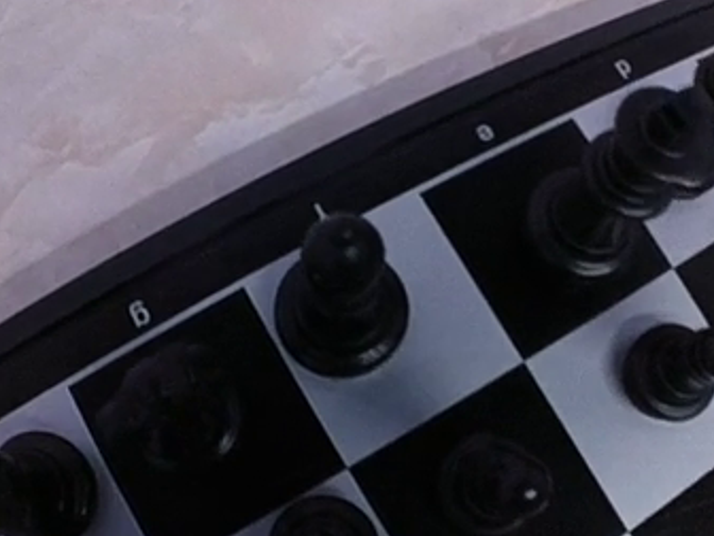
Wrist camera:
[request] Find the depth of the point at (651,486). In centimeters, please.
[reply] Roughly 10.8 cm
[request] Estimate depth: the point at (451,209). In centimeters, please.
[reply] Roughly 12.0 cm
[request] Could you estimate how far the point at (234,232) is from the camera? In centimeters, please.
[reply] Roughly 11.7 cm
